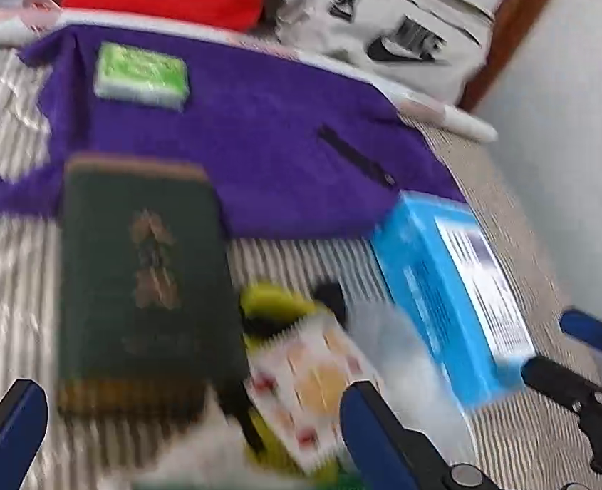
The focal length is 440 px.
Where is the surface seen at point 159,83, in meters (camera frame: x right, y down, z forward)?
(-0.107, -0.130, 0.318)

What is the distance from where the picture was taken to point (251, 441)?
0.618 ft

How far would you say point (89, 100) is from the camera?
30.1 centimetres

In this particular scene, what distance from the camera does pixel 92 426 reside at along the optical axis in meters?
0.178

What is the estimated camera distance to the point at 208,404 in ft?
0.563

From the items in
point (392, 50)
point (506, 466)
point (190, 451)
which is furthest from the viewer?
point (392, 50)

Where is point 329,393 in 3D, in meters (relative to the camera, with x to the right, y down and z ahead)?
(0.016, 0.070, 0.203)

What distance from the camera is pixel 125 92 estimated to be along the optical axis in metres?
0.310

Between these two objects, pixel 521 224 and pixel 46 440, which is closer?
pixel 46 440

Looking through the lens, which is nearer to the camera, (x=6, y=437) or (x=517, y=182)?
(x=6, y=437)

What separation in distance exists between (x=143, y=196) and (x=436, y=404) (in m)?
0.190

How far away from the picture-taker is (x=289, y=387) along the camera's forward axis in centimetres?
20.0

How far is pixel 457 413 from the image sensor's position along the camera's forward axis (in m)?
0.235

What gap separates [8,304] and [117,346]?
0.313 ft

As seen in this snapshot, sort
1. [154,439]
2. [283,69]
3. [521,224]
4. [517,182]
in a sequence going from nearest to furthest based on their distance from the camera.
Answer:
[154,439], [283,69], [521,224], [517,182]

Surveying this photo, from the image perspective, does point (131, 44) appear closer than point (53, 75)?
No

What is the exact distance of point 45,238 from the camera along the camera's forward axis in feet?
0.737

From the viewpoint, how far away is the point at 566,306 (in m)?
0.513

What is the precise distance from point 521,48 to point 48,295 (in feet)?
2.821

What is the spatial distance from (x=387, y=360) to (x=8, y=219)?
0.235 m

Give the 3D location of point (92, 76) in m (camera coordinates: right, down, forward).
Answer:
(-0.166, -0.144, 0.315)

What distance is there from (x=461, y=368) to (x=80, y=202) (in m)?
0.241

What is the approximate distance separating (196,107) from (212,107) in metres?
0.016
